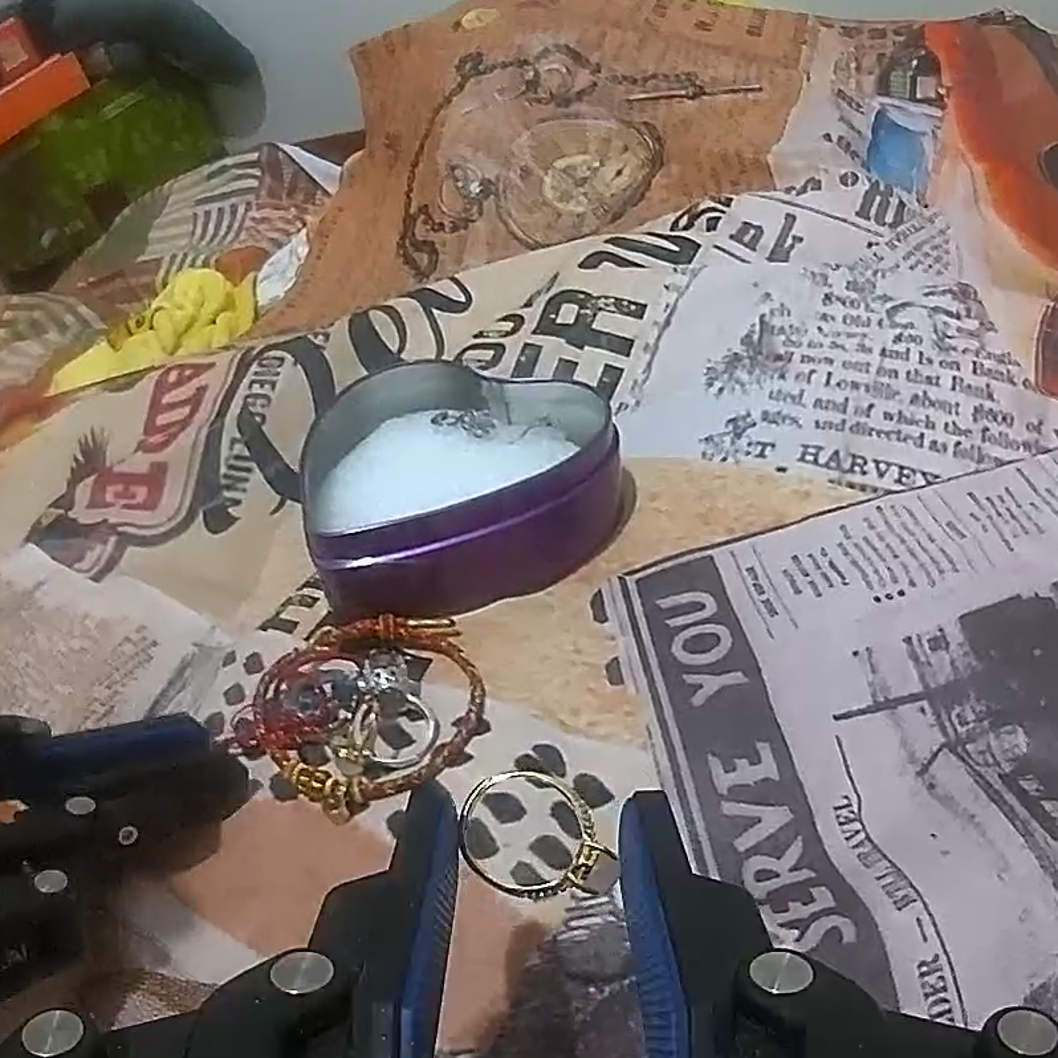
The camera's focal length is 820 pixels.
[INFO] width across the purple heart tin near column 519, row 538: 9.5cm.
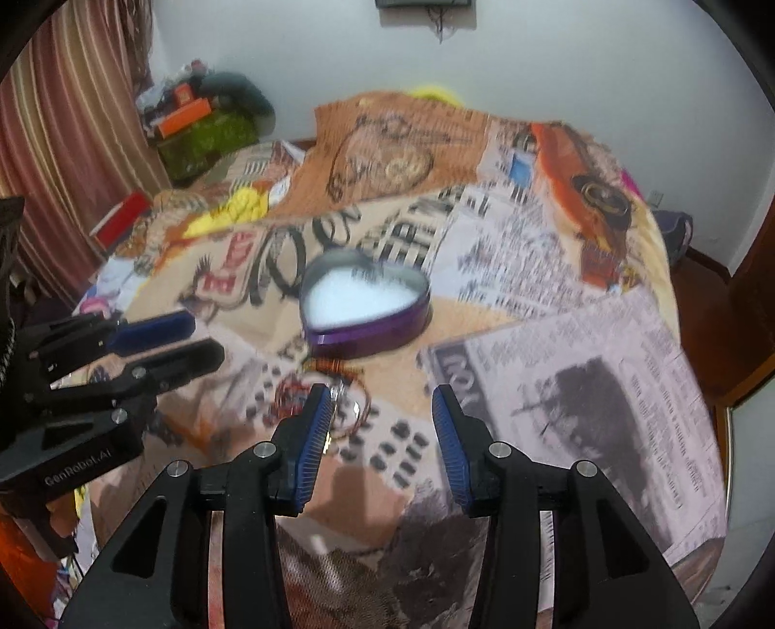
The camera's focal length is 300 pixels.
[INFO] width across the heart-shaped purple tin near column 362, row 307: 9.3cm.
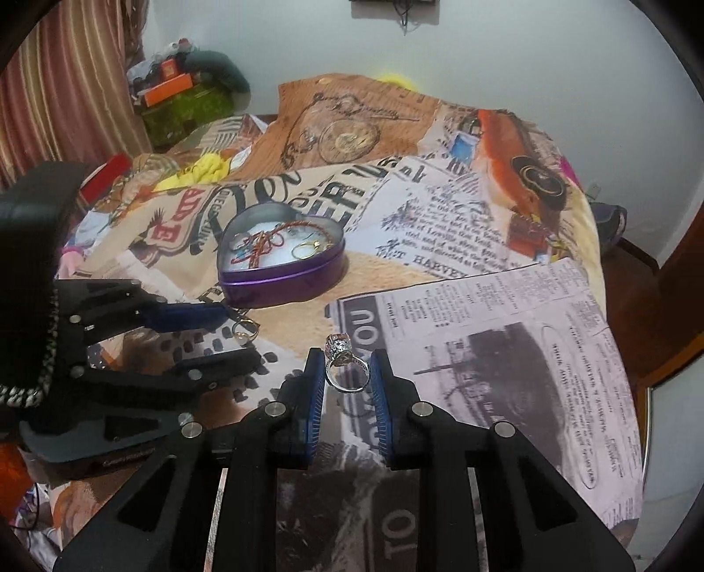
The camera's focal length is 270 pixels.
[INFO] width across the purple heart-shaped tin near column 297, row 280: 9.3cm.
